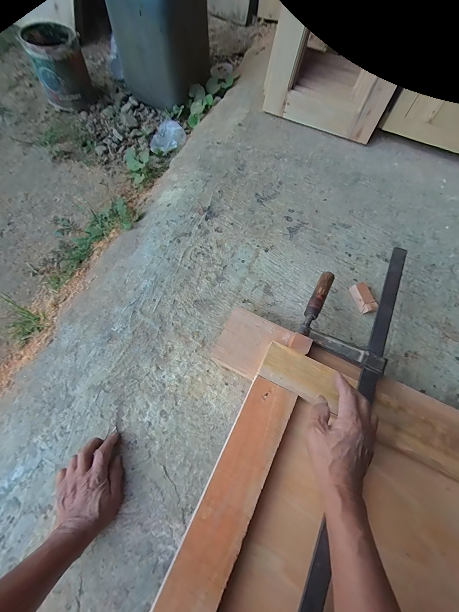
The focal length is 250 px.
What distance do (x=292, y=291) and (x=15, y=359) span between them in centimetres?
70.4

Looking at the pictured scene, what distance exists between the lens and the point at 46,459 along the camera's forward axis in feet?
1.527

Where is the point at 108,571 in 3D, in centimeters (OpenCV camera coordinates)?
(-20.1, 43.9, 41.6)

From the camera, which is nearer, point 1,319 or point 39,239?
point 1,319

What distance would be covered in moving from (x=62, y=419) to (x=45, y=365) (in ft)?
0.485

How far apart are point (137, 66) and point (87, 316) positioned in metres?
0.910

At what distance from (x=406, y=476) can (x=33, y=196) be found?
117.6 cm

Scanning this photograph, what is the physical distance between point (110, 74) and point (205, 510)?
1.591 meters

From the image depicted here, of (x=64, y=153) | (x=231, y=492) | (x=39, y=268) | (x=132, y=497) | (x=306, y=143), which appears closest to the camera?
(x=231, y=492)

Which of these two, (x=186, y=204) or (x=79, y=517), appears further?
(x=186, y=204)

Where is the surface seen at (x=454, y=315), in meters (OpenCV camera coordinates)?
(0.542, 0.023, 0.604)

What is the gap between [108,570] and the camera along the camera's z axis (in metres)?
0.417

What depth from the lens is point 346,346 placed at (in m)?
0.475

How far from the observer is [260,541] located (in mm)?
396

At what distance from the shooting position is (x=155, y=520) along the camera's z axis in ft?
1.452

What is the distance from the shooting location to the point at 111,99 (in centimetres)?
105.2

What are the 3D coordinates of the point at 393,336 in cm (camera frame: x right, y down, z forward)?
(38.0, 7.1, 58.2)

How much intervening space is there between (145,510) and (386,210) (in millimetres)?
909

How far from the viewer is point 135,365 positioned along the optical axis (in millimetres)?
536

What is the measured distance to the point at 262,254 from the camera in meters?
0.644

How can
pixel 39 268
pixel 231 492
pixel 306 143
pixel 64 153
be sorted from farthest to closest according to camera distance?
1. pixel 64 153
2. pixel 306 143
3. pixel 39 268
4. pixel 231 492

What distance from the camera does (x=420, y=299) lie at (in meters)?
0.615
